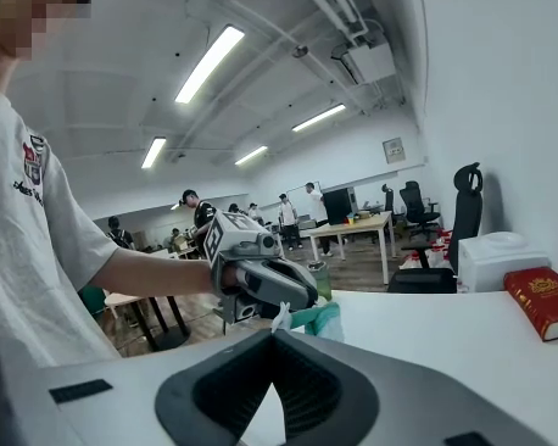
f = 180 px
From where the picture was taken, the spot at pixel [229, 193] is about 20.0 feet away.
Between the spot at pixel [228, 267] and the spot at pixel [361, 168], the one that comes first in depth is the spot at pixel [228, 267].
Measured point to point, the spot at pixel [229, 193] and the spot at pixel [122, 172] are 10.8 feet apart.
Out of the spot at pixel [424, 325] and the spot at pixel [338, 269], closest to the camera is the spot at pixel [424, 325].
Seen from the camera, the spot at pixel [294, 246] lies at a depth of 16.3 feet.
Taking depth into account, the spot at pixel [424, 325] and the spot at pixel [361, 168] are 16.3 feet apart.
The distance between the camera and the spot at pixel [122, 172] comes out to 12.7 feet.
